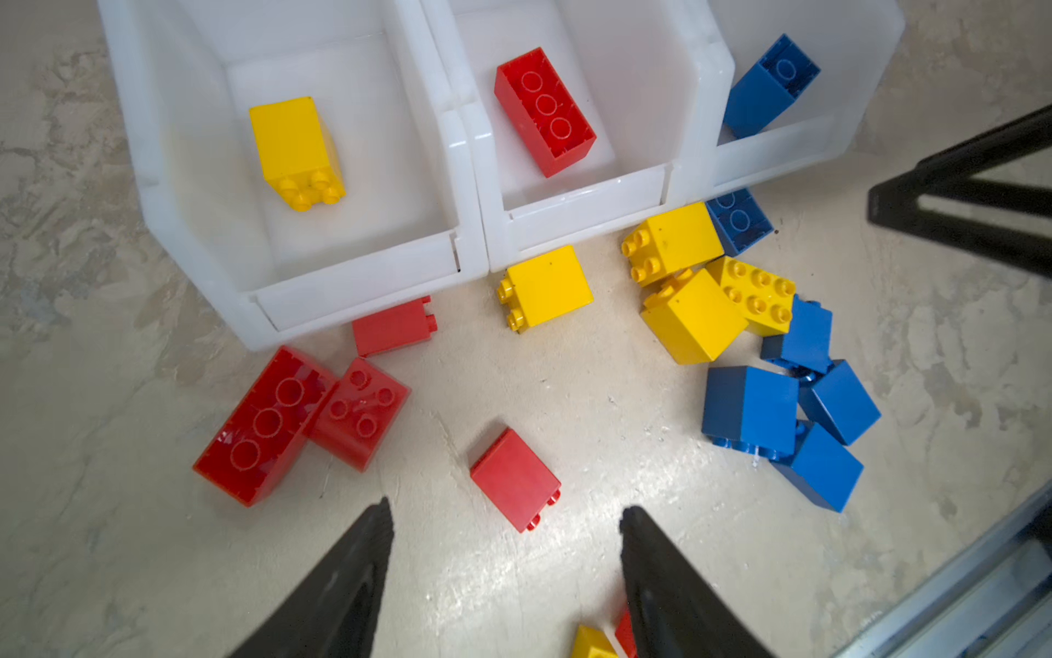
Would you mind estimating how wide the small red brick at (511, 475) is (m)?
Best guess: 0.040 m.
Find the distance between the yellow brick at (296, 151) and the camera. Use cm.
Somewhere near 18.3 cm.
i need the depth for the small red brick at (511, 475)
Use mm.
That's 189 mm.
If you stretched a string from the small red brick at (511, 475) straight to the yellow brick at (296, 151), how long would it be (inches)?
About 7.4 in.
